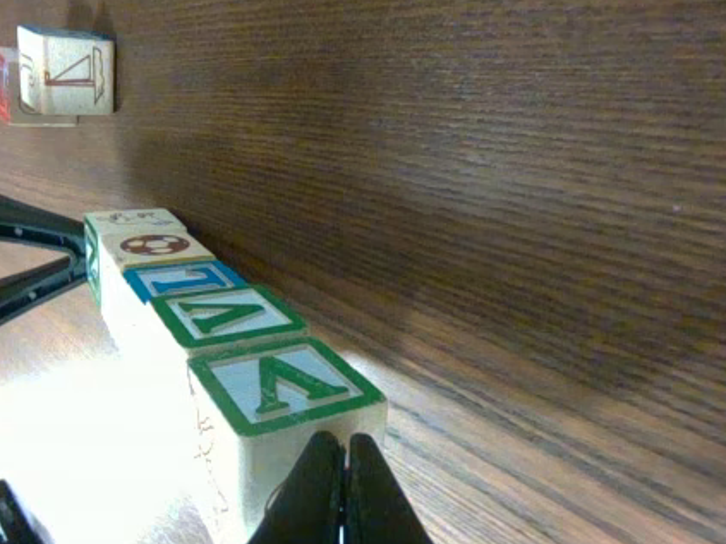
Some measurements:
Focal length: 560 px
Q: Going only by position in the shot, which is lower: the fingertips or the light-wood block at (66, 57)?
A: the fingertips
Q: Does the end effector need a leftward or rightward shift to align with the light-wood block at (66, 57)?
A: left
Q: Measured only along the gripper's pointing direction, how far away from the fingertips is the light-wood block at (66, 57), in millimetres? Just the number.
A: 159
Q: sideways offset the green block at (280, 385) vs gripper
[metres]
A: left 0.011
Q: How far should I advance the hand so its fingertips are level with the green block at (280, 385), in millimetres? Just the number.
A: 15
